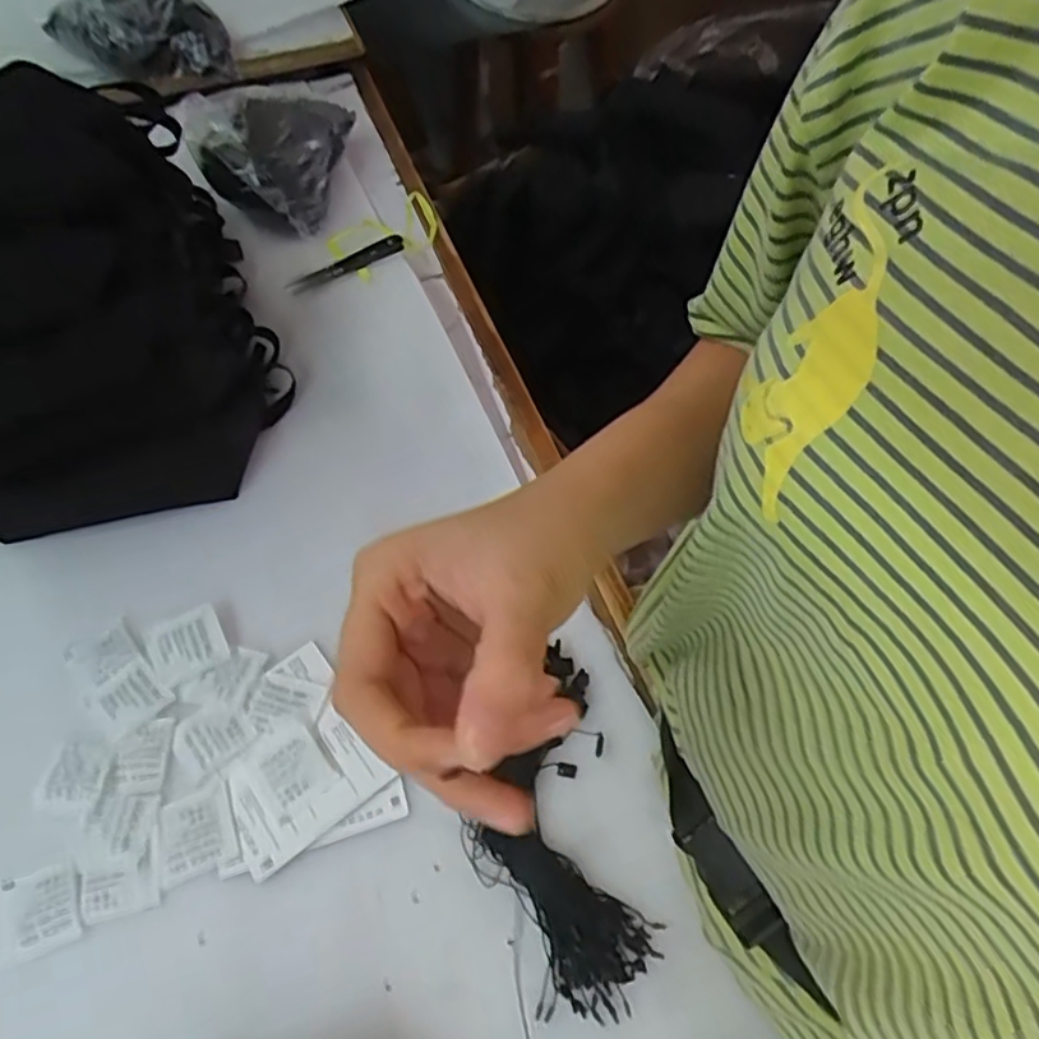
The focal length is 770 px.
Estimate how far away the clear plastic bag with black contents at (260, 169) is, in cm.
65.8
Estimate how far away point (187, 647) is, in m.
0.445
